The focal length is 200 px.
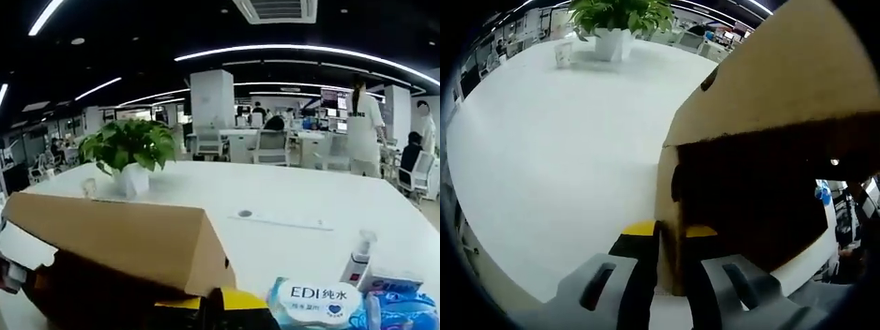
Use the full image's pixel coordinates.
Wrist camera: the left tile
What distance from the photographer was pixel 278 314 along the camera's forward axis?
0.555 ft

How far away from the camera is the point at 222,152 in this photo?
344.3 centimetres

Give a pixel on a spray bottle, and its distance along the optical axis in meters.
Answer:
(357, 259), 0.208 meters

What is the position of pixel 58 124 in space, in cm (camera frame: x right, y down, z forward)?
(-490.6, -148.0, 456.6)

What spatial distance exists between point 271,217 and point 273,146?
2.17 m

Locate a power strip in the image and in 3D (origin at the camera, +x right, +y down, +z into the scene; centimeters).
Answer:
(276, 218), at (15.2, 14.1, 50.3)

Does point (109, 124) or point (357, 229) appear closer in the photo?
point (357, 229)

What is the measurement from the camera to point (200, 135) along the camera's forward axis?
355.8cm

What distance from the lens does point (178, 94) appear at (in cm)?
562.7

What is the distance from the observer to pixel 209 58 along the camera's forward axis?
186.61 inches

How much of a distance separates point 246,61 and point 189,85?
71.00 inches

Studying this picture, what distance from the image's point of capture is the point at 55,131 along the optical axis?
14.667 ft

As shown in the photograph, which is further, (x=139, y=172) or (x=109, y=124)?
(x=139, y=172)

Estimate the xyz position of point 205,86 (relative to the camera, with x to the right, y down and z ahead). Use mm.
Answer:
(-380, -2283, 5427)

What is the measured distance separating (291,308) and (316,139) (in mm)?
3001

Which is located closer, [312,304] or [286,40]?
[312,304]

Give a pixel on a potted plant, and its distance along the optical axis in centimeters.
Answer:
(126, 156), 59.3 centimeters

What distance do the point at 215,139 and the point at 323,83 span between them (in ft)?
14.29

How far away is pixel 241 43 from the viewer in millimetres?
3634

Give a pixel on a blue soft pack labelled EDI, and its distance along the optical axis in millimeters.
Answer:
(351, 319), 133 millimeters

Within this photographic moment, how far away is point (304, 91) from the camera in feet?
18.19
